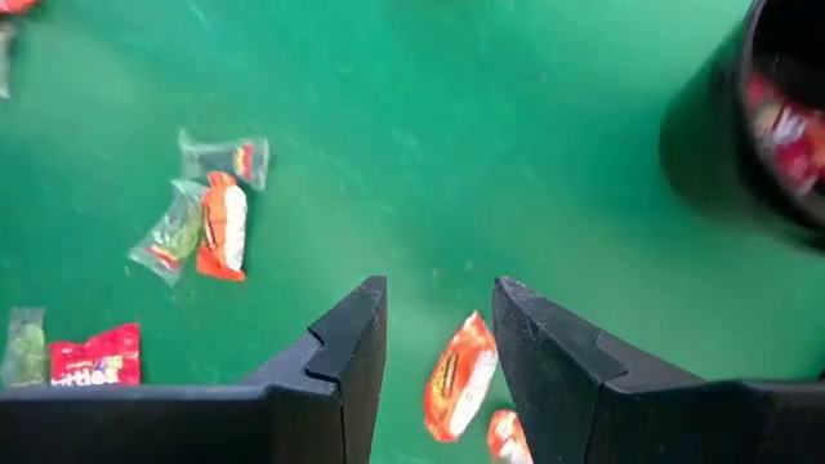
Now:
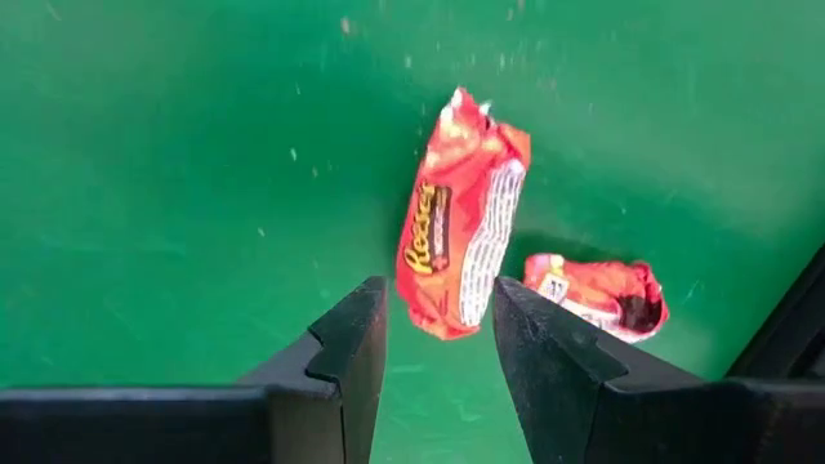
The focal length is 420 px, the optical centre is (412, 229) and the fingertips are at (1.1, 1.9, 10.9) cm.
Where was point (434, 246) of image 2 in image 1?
[446, 382]
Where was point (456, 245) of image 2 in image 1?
[457, 386]
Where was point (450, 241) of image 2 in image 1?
[454, 383]
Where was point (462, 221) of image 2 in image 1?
[461, 374]
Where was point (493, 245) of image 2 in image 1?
[475, 392]
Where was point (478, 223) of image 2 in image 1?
[469, 377]
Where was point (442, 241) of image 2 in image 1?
[450, 381]
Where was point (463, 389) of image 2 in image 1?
out of view
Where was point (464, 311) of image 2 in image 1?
[453, 424]
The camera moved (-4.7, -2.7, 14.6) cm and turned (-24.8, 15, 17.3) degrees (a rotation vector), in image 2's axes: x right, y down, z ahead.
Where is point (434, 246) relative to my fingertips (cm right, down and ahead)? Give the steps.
Match in image 1: (446, 382)
Lens distortion: small
With the camera's turn undone = (446, 382) rotated by (24.8, -15, -17.3) degrees = (351, 196)
Parallax in x = 351 - 434 = -83 px
Pixels from centre = 351 - 412 = -61 px
Depth = (focal length * move right - pixels from centre * move ahead) / parallax = (420 * (-4.7) - (-61) * 14.6) / (-83) = (-1974 - (-890.6)) / (-83) = -1083.4 / (-83) = 13.1 cm
Right of the camera = (x - centre x) * depth / focal length = (434 - 412) * 13.1 / 420 = 0.7 cm
Down from the camera = (y - centre y) * depth / focal length = (246 - 229) * 13.1 / 420 = 0.5 cm
Offset = (right, down, depth) - fingertips = (0.7, 0.5, 13.1) - (1.1, 1.9, 10.9) = (-0.4, -1.4, 2.2) cm
Would the fingertips close on that exact spot? no
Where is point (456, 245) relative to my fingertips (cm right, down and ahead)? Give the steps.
Match in image 1: (457, 386)
Lens distortion: small
With the camera's turn undone = (457, 386) rotated by (24.8, -15, -17.3) degrees = (362, 196)
Parallax in x = 362 - 456 = -94 px
Pixels from centre = 362 - 412 = -50 px
Depth = (focal length * move right - pixels from centre * move ahead) / parallax = (420 * (-4.7) - (-50) * 14.6) / (-94) = (-1974 - (-730)) / (-94) = -1244 / (-94) = 13.2 cm
Right of the camera = (x - centre x) * depth / focal length = (456 - 412) * 13.2 / 420 = 1.4 cm
Down from the camera = (y - centre y) * depth / focal length = (245 - 229) * 13.2 / 420 = 0.5 cm
Offset = (right, down, depth) - fingertips = (1.4, 0.5, 13.2) - (1.1, 1.9, 10.9) = (0.3, -1.4, 2.3) cm
Would the fingertips close on that exact spot? no
